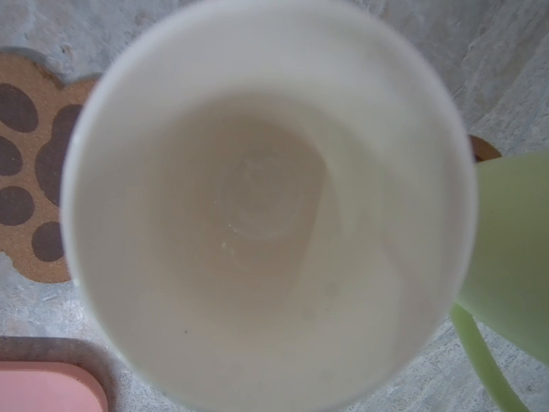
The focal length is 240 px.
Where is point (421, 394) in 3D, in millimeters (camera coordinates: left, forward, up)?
(-128, 206, -153)

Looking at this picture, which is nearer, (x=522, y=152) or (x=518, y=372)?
(x=522, y=152)

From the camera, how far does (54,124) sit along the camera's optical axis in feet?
0.44

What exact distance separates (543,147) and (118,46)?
0.944 ft

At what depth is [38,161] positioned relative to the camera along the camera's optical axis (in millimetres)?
135

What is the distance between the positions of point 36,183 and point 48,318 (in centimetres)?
8.5

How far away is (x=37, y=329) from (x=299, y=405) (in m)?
0.19

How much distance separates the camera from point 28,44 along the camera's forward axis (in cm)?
13.0

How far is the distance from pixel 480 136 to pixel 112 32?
0.24m

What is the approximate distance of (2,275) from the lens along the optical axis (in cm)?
14.1

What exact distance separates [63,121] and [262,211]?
4.89 inches

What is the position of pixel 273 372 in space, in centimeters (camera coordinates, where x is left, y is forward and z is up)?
(0.0, 7.4, -5.0)

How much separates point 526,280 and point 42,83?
0.766 feet

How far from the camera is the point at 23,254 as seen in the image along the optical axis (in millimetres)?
139

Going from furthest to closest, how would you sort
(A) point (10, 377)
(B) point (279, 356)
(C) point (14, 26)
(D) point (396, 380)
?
(D) point (396, 380)
(A) point (10, 377)
(C) point (14, 26)
(B) point (279, 356)

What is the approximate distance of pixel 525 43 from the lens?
170 millimetres

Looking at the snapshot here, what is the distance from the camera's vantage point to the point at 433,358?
20.1 cm

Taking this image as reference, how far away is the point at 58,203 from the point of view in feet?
0.46

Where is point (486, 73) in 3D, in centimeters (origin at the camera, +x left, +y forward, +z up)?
(-13.9, 16.9, 8.0)

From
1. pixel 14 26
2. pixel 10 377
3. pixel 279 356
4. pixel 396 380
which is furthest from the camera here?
pixel 396 380

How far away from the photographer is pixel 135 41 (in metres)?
0.14

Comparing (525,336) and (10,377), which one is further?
(10,377)
